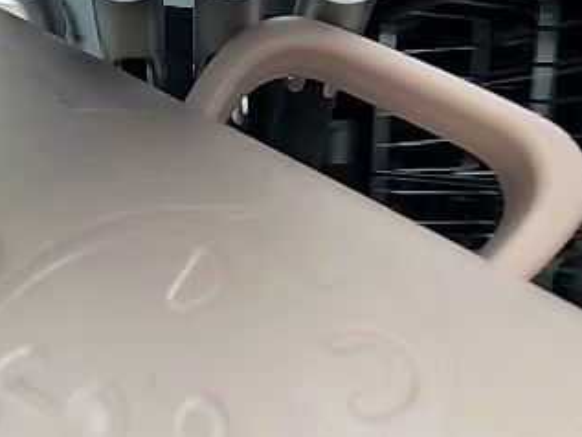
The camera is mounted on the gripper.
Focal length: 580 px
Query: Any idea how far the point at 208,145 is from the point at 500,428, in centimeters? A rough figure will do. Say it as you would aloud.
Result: five centimetres
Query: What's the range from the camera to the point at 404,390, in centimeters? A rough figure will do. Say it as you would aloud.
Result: eight centimetres
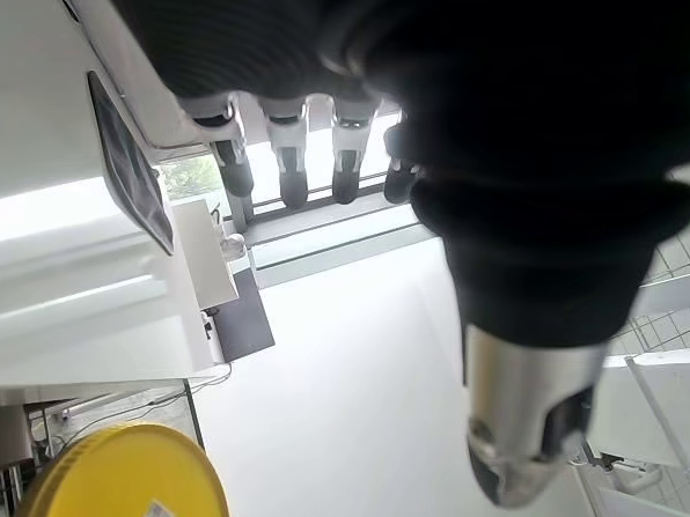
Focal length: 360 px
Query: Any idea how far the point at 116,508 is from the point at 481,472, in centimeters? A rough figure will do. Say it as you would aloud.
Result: thirty-five centimetres
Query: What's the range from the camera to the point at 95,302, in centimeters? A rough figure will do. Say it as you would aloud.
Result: thirty-three centimetres
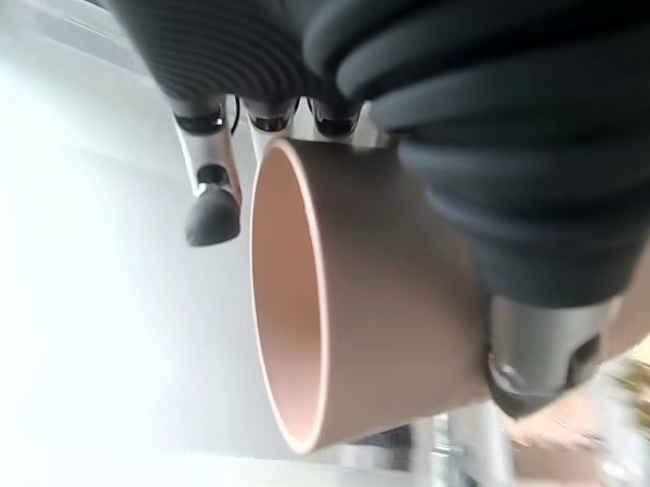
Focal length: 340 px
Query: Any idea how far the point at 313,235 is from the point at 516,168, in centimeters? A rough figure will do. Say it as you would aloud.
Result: five centimetres
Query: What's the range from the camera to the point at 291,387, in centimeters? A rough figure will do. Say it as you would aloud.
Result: fifteen centimetres
